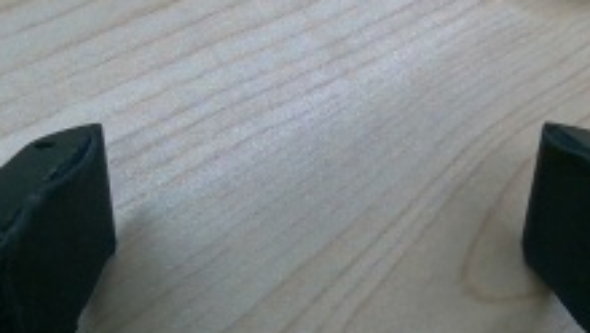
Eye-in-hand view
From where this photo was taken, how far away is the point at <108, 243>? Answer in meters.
The point at <108, 243> sits about 0.096 meters away.

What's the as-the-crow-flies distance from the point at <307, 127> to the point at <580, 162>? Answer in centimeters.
That's roughly 5.2 centimeters.

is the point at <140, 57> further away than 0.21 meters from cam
no

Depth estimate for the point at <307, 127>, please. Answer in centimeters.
Its depth is about 11.3 centimeters.

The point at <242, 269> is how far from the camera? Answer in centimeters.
Maybe 10.0 centimeters.

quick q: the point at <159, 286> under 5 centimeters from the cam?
no

